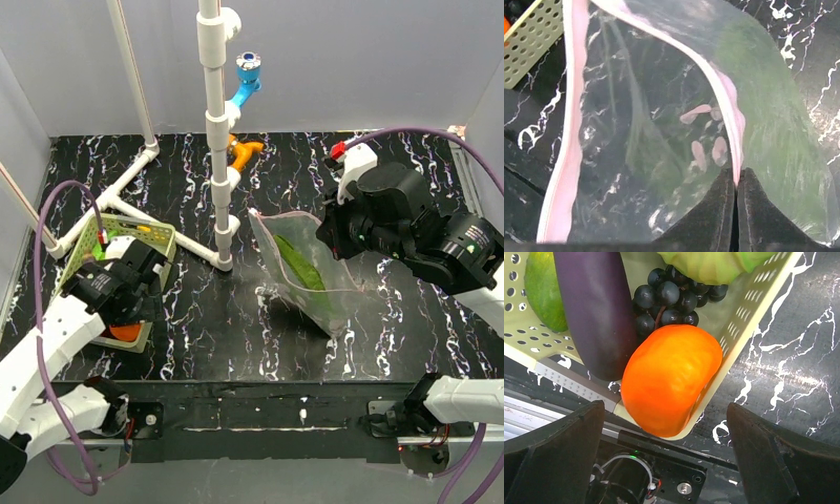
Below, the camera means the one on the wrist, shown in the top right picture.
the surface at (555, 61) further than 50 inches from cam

Nope.

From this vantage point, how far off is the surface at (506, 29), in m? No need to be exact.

I'd estimate 0.48 metres.

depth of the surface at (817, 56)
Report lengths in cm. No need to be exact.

The camera is 45 centimetres from the surface at (817, 56).

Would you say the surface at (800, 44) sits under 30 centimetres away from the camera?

Nope.

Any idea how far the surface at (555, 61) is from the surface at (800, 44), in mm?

About 316 millimetres apart.

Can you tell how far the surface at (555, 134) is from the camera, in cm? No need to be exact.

It's 54 centimetres away.

